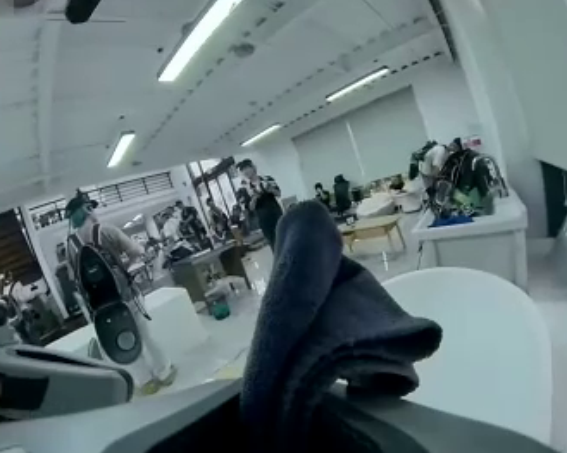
Input: What's the distance to point (276, 31) from the camera position (cm)? Just the number.
Output: 237
Input: Camera distance of point (299, 238) (cm)? Just the number.
Output: 9
Input: What's the distance to point (380, 412) from the camera position (cm)? Just the number.
Output: 7
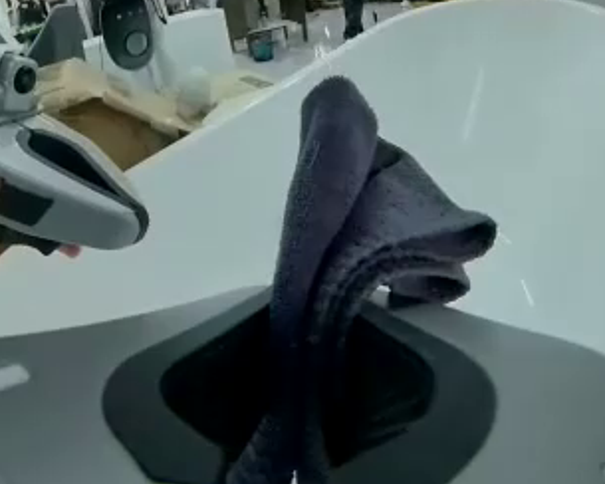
Input: What's the distance to point (484, 66) from the camera position (cm)? Just the number.
Output: 57
Input: Camera distance of point (477, 74) (cm)? Just the number.
Output: 59
Input: What's the distance to point (258, 38) from the camera position (cm)? Just the number.
Output: 250
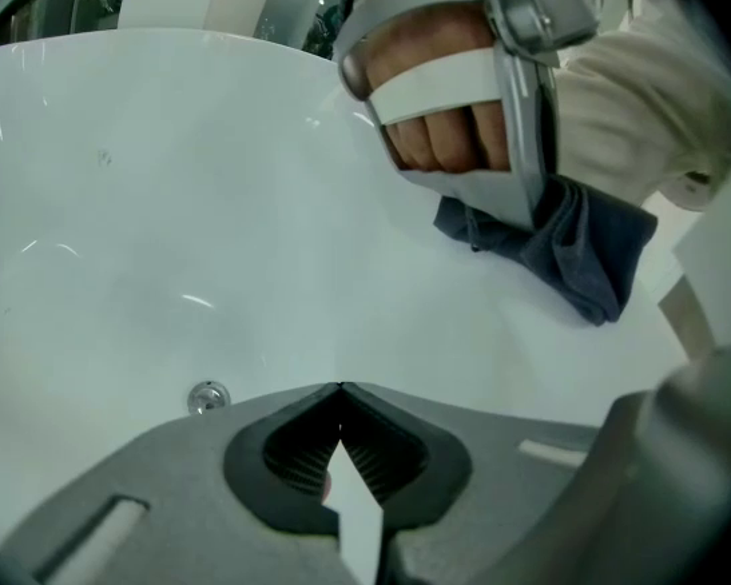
Input: What's the distance to point (302, 377) from the camera position (cm)? Just the number.
Output: 29
Input: Camera distance of point (253, 313) (cm)? Just the number.
Output: 28
Input: What's the distance to point (257, 194) from the camera position (cm)? Just the number.
Output: 25
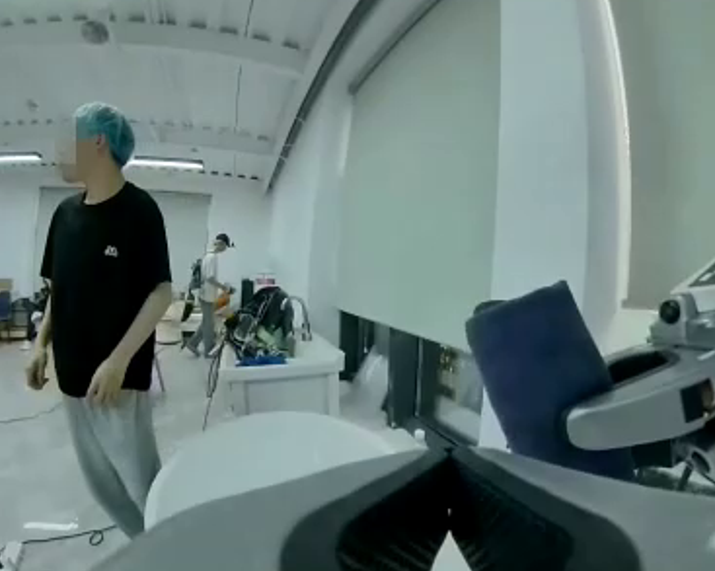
Input: What's the distance to point (244, 96) from the camera position (cm)? Just the number.
Output: 290
Input: Camera distance of point (254, 402) (cm)? Just the number.
Output: 121
Input: What's the distance to point (308, 353) from the camera position (cm)? Just the number.
Output: 149
